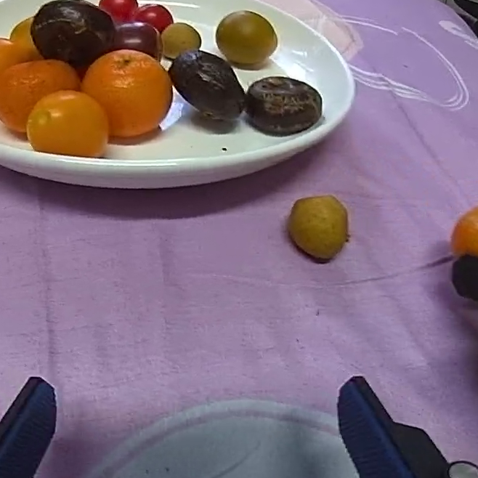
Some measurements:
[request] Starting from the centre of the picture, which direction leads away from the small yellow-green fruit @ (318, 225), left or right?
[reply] Left
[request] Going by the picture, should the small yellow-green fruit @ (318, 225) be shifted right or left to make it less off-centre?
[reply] Left
